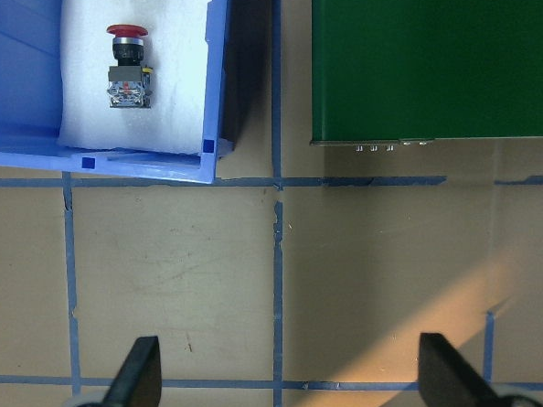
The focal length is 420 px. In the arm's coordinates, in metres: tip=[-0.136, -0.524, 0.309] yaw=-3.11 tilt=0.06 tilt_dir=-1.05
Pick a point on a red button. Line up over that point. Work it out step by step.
Red button: at (128, 68)
Spot straight below the gripper: (274, 226)
Offset right in the image ≈ -0.138 m
Offset up in the image ≈ 0.165 m
Image right, in the arm's axes = (cos(yaw), sin(yaw)) = (cos(-3.11), sin(-3.11)) = (-1.000, -0.032)
Image up, in the arm's axes = (-sin(yaw), cos(yaw)) = (0.032, -1.000)
Move = offset right * image right + offset up * image up = -0.138 * (-1.000, -0.032) + 0.165 * (0.032, -1.000) = (0.143, -0.161) m
Goal = tip + move = (-0.136, -0.524) + (0.143, -0.161) = (0.007, -0.685) m
Length of the move = sqrt(0.143^2 + (-0.161)^2) = 0.215 m
Lined up before moving (within 0.02 m)? 0.215 >= 0.02, so no
